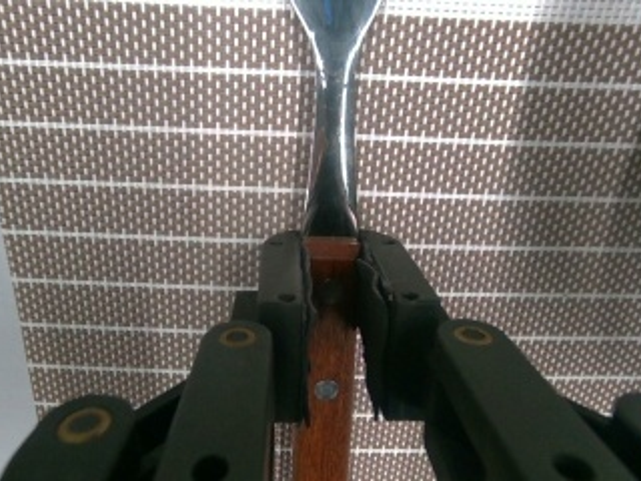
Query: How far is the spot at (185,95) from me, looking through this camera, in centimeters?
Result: Close to 10.1 cm.
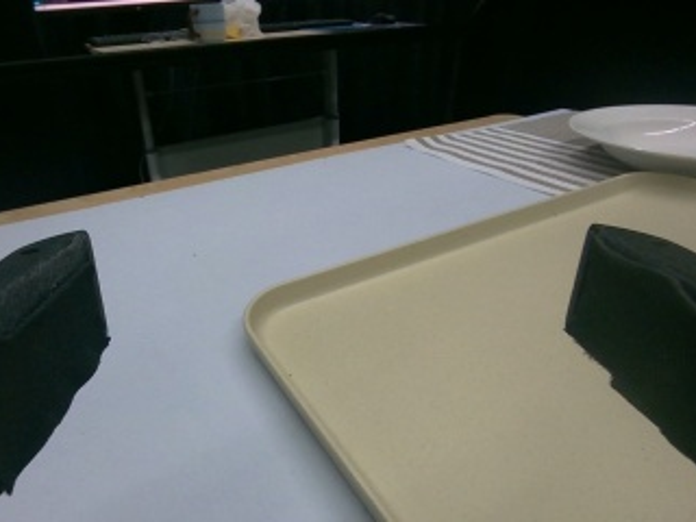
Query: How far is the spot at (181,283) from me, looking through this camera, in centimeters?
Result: Close to 29.7 cm.
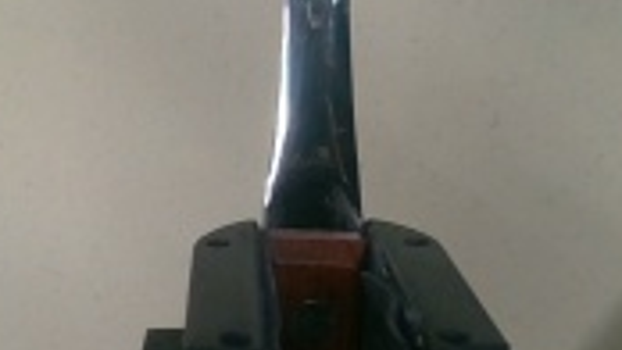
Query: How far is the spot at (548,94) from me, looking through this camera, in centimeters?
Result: Close to 16.9 cm.
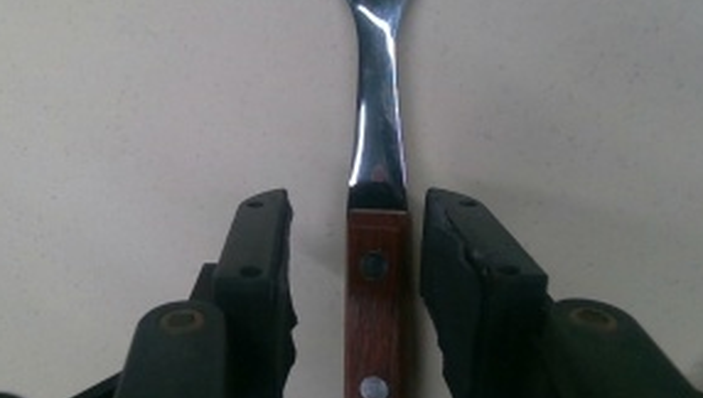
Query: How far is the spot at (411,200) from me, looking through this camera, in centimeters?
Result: Close to 11.2 cm.
